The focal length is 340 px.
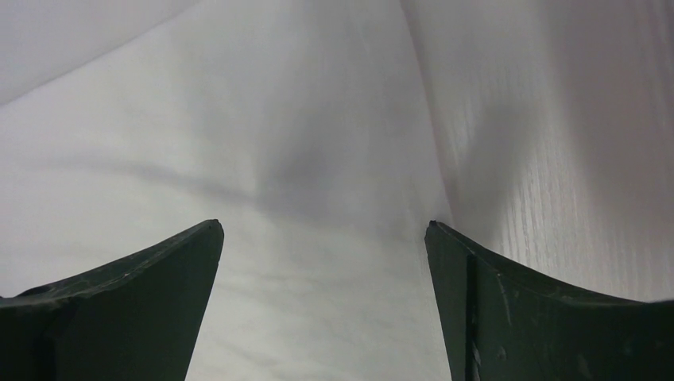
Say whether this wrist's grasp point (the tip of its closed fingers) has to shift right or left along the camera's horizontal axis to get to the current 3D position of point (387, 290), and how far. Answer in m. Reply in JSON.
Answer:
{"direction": "right", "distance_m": 0.033}

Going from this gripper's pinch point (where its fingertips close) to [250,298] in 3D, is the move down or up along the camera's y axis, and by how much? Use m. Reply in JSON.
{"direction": "down", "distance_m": 0.045}

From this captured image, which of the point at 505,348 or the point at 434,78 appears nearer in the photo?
the point at 505,348

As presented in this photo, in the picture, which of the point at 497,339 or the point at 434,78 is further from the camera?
the point at 434,78

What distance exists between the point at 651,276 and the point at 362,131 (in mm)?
130

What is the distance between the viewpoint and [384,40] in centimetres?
13.9

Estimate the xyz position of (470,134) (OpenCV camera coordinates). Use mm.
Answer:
(56, -22, 139)

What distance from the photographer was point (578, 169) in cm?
13.1

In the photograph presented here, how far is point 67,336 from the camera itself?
0.065m

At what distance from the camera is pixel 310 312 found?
0.612 ft

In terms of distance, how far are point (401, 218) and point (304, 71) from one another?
8.0 centimetres

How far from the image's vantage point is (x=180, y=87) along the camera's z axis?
171 mm

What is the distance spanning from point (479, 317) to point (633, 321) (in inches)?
1.93

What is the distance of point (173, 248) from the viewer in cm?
10.8

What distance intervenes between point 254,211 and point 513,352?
13.4 cm

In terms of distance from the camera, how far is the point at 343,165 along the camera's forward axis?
0.518 feet

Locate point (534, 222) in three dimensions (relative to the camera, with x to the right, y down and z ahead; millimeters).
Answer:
(84, 14, 141)

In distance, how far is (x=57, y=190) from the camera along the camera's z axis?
216 millimetres

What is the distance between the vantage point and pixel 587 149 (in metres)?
0.128

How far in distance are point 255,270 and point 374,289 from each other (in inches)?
2.62

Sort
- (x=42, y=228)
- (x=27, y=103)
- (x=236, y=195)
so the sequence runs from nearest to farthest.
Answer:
(x=236, y=195), (x=27, y=103), (x=42, y=228)

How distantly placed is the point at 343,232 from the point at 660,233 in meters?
0.126

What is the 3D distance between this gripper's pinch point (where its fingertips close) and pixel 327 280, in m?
0.042

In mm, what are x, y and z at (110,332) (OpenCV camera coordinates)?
(-51, 33, 78)

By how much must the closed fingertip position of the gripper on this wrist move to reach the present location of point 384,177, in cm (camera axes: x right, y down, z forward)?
(2.9, -2.3, 0.4)

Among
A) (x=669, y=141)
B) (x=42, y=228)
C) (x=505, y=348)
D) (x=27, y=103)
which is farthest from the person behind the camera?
(x=42, y=228)

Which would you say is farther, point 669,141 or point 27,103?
point 27,103
